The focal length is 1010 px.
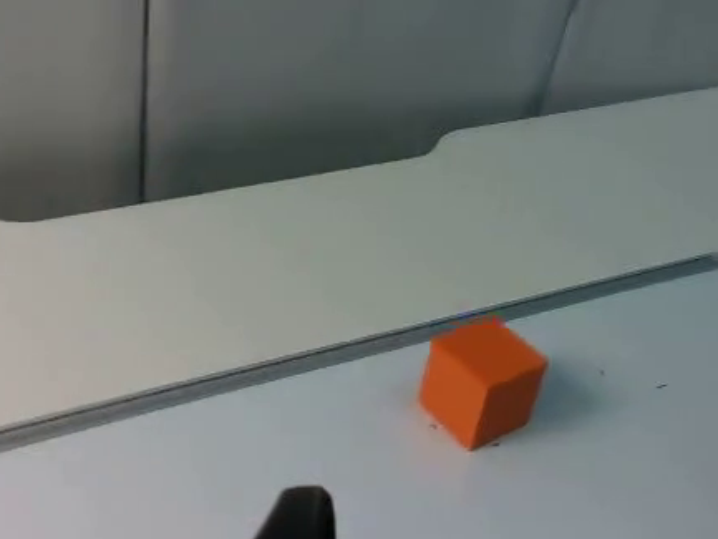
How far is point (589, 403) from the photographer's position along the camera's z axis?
63.7 cm

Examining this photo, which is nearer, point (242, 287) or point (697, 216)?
point (242, 287)

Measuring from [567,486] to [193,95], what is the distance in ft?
1.385

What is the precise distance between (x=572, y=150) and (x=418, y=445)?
0.416 meters

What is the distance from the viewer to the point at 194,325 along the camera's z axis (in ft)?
2.144

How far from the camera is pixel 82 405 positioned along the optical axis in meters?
0.586

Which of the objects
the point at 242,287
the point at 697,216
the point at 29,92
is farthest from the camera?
the point at 697,216

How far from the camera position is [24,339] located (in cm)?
62.5

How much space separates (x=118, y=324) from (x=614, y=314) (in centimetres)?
34.0

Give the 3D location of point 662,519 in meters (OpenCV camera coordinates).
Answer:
(0.170, 0.141, 0.571)

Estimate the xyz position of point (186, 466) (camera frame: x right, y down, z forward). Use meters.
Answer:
(-0.093, 0.107, 0.555)

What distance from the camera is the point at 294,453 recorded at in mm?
572

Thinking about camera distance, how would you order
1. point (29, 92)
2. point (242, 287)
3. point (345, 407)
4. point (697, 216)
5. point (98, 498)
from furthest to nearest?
point (697, 216) > point (29, 92) > point (242, 287) > point (345, 407) > point (98, 498)

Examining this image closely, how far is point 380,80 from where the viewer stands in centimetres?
87.4

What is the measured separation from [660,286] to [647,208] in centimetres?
11.8

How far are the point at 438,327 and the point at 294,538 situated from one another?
1.920 feet

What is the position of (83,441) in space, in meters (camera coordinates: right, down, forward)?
(-0.150, 0.094, 0.561)

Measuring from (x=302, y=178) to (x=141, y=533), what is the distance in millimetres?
365

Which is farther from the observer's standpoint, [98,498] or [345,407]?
[345,407]

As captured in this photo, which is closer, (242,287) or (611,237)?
(242,287)

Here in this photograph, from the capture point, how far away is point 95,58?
2.447 feet

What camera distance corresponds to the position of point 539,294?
725 millimetres

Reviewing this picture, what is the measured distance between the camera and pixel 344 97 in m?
0.868
